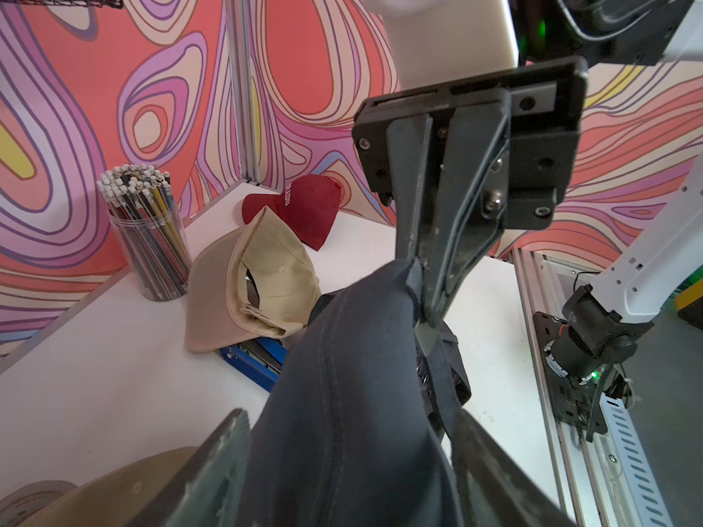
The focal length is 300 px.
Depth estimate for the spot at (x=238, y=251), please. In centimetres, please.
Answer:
Roughly 46.4 cm.
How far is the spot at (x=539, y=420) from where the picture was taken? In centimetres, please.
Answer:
The camera is 42.7 cm from the spot at (x=539, y=420).
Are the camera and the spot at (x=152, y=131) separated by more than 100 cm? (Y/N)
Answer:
N
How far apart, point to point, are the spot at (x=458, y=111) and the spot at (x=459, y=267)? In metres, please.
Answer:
I'd say 0.064 m.
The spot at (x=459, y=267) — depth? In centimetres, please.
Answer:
Looks like 13.0 cm.
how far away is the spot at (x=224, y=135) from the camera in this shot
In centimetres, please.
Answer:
Somewhere near 71.2 cm.
